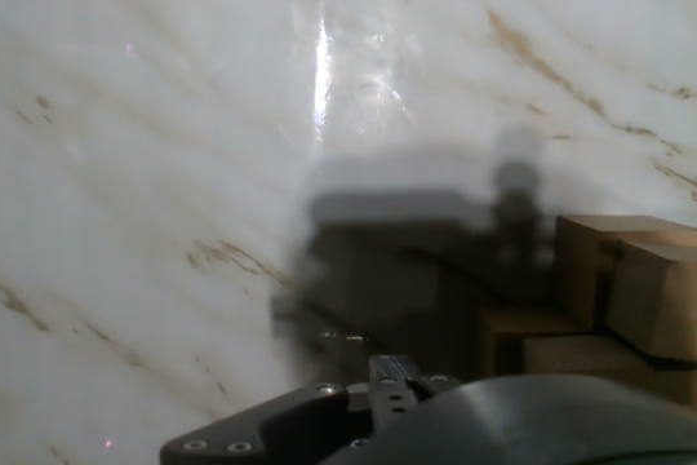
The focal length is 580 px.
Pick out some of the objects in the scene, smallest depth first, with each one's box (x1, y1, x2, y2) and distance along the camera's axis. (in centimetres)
1. wooden block: [607, 243, 697, 362], 28.6 cm
2. wooden block: [524, 336, 654, 391], 29.7 cm
3. wooden block: [475, 309, 586, 378], 33.5 cm
4. wooden block: [554, 216, 697, 329], 33.8 cm

